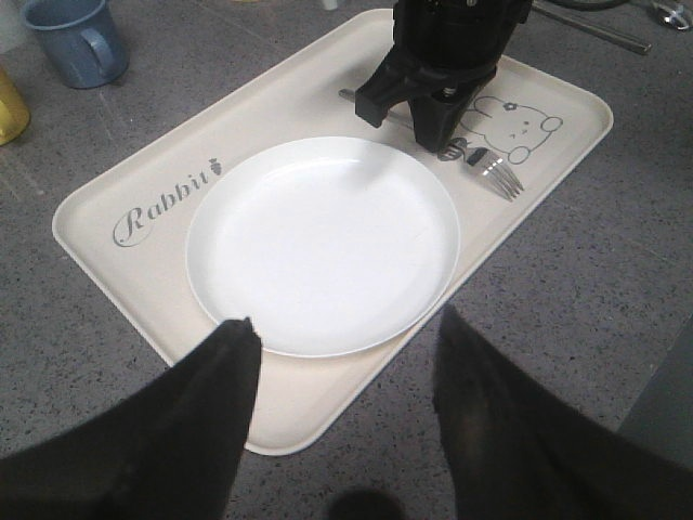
Question: Say how much deeper the point at (129,235) sits than the point at (392,412).
Answer: The point at (129,235) is 0.086 metres farther back.

Question: Which is further off, the plate located at (321,244) or the point at (410,445)?
Answer: The plate located at (321,244) is more distant.

Question: quick q: the point at (671,30) farther from cam than the point at (576,230)? Write 1 for yes and 0 for no.
Answer: 1

Question: If I'm looking through this camera, how far away is the point at (75,215)?
Answer: It's about 0.399 metres away.

Question: How far is the point at (533,323) from me, looking through this camera?
Answer: About 0.331 metres from the camera.

Question: Kindly provide the distance between the plate located at (321,244) and the point at (533,323).
Answer: I'd say 0.148 metres.

Question: Based on this photo, what's the distance between the point at (129,235) and the point at (410,445)?
Answer: ~0.245 metres

